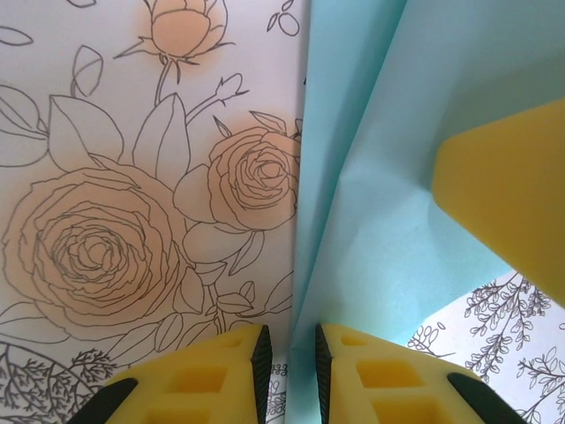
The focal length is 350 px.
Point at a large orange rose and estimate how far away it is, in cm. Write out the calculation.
Location: (93, 238)
Edges: (73, 171), (120, 334)
Size in the image = sqrt((120 - 73)**2 + (334 - 171)**2) = 170 px
Actual size ~ 4.0 cm
Distance = focal length * actual size / size in the image = 350 * 4.0 / 170 = 8.2 cm
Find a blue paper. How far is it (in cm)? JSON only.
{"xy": [470, 64], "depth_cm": 8.9}
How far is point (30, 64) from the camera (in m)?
0.07
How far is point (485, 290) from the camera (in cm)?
11.2
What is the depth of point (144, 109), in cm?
7.8
